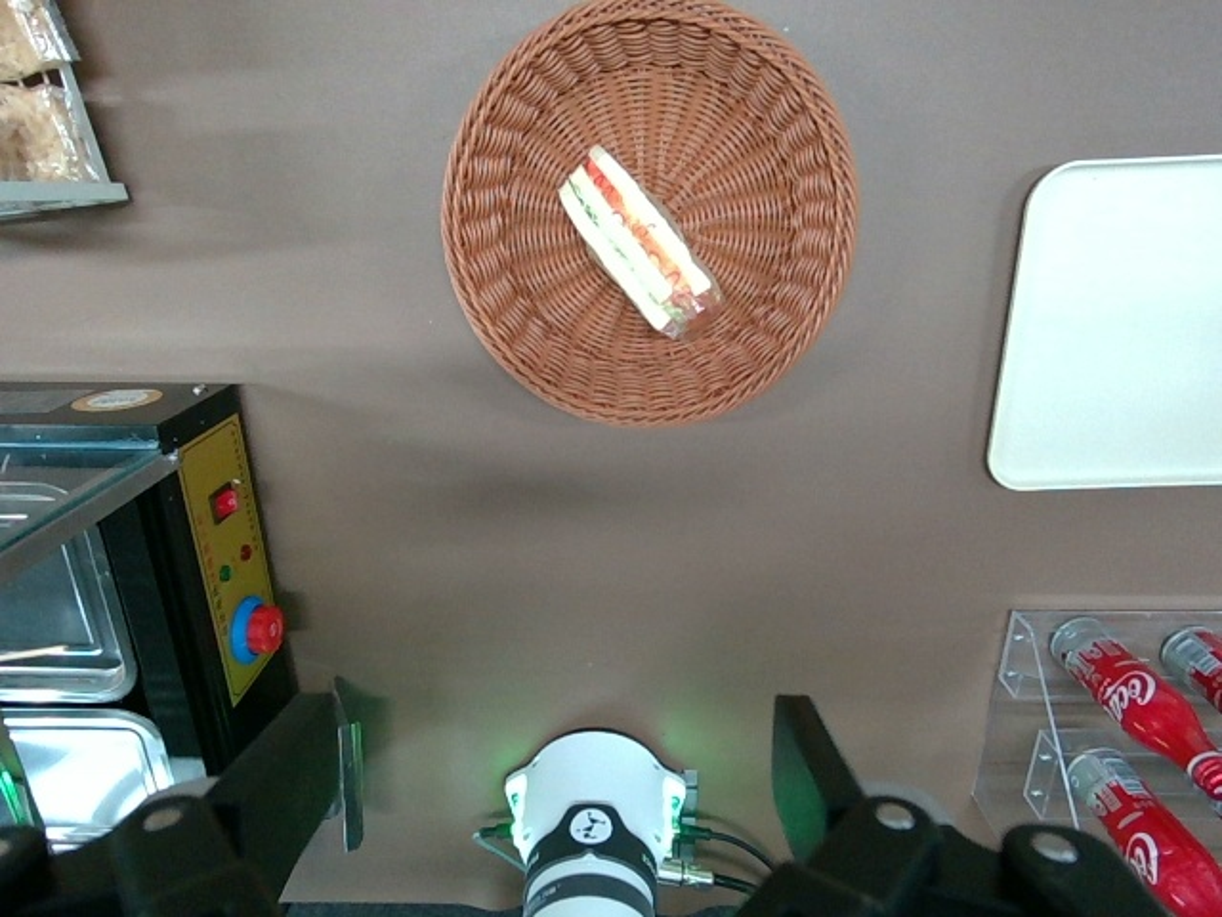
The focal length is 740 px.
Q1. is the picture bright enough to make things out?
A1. yes, it's well lit and most things are easy to see, though a bit soft.

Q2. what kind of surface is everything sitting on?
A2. a plain grey-brown tabletop

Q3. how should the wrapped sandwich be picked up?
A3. gently, around the middle, without squashing it

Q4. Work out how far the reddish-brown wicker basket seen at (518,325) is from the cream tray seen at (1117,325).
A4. about 48.1 cm

